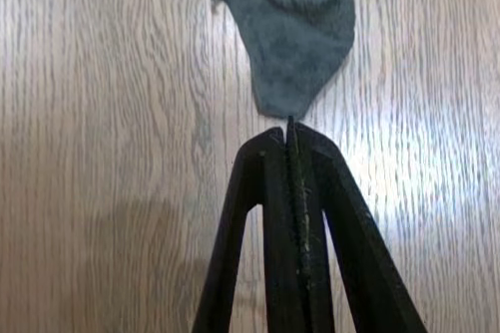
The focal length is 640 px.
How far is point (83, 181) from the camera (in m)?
0.607
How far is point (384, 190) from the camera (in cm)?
58.9
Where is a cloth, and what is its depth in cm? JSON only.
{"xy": [297, 16], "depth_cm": 57.6}
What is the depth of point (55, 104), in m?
0.613
